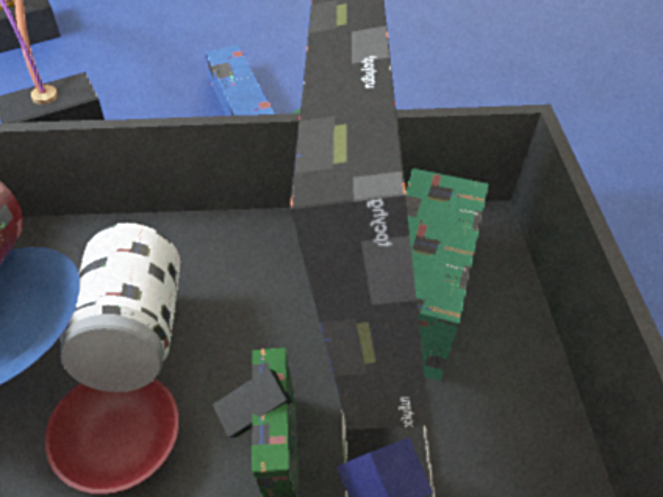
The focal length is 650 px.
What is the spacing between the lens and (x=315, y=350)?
23.21 inches

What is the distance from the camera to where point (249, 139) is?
0.63 m

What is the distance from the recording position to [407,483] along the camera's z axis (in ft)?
1.50

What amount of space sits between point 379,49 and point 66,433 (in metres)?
0.38

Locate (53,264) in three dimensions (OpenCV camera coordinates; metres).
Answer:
(-0.236, 0.014, 0.531)

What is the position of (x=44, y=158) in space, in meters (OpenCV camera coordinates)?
(-0.288, -0.091, 0.629)

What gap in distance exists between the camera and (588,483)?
52.0 cm

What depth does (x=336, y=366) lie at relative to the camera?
38.7 cm

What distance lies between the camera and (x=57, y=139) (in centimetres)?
61.3

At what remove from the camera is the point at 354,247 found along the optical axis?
32.3cm

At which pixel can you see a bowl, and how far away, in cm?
[111, 436], 52.1 cm

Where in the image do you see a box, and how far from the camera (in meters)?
[275,439], 0.445 meters

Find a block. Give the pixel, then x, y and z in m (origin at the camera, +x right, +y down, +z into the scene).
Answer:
[250,402], at (-0.058, 0.111, 0.462)

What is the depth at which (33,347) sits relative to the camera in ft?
1.56
